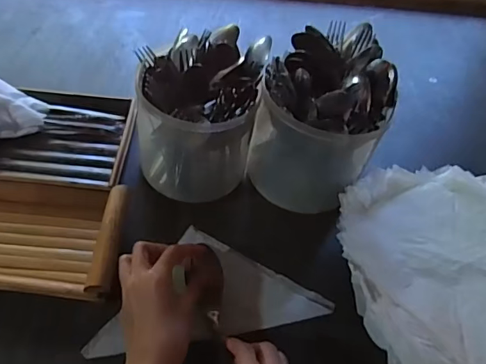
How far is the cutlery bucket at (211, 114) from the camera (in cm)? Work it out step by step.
Endpoints: (203, 31), (202, 203)
Physical size ≈ 20.0 cm
Apparent size = √((203 - 202)² + (203 - 31)²) = 172 px
Focal length ≈ 450 px
Depth = focal length · physical size / apparent size = 450 · 20.0 / 172 = 52.3 cm
